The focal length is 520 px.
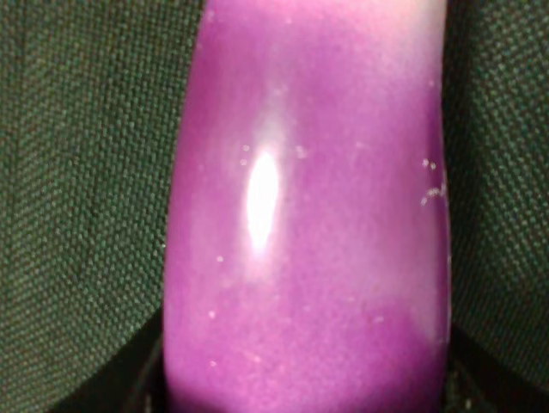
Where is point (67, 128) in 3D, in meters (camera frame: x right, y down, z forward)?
(-0.045, -0.017, 0.112)

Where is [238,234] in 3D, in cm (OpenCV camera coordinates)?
(-0.5, 0.4, 6.8)

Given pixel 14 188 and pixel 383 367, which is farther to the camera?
pixel 14 188

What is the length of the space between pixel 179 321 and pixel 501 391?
0.045 meters

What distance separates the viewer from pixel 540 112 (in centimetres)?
10.6

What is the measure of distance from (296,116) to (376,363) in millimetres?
34

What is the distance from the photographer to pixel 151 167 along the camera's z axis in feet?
0.373

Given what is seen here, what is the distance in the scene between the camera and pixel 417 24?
71 millimetres

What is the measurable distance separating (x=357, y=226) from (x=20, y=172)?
0.276 feet

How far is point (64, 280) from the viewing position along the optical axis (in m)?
0.122

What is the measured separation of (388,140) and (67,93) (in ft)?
0.242

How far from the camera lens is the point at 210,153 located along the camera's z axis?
0.070 m

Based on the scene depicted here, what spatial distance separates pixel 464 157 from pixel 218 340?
67 mm

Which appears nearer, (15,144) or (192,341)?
(192,341)

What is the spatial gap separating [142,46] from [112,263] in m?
0.049

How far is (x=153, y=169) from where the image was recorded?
0.114 metres

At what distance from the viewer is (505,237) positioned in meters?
0.113

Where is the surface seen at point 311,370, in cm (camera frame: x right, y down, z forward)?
(0.5, 2.1, 6.8)

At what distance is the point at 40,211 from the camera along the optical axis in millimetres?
118

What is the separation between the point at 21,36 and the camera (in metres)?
0.108

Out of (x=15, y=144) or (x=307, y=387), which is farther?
(x=15, y=144)
